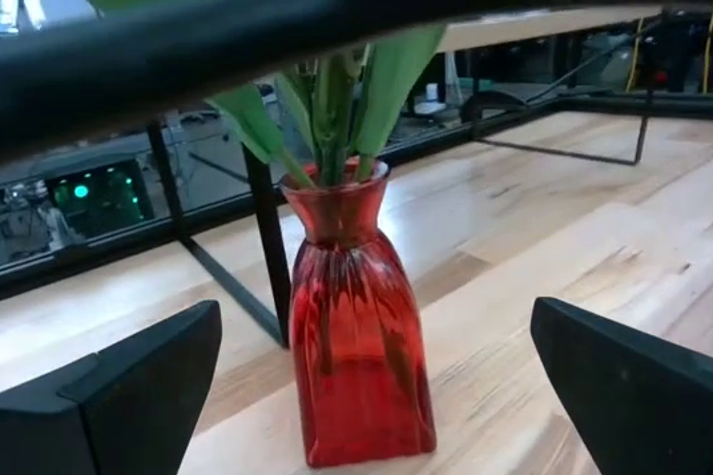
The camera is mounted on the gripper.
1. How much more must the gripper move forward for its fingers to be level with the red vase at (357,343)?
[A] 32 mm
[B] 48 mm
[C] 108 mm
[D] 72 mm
A
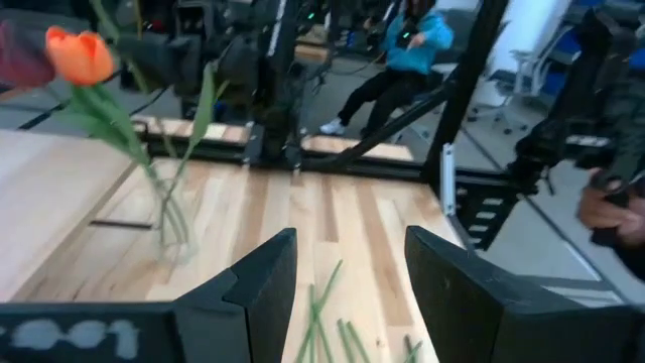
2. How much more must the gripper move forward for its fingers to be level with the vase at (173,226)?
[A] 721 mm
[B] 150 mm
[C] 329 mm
C
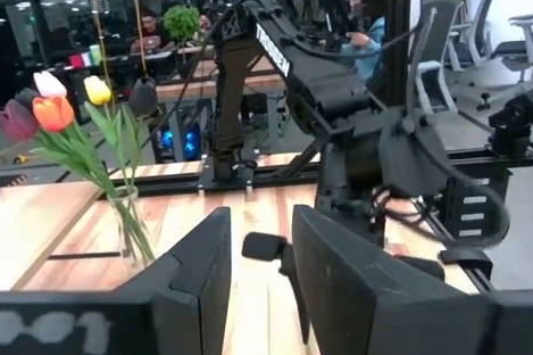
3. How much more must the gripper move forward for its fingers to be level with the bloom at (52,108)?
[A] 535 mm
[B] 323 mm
B
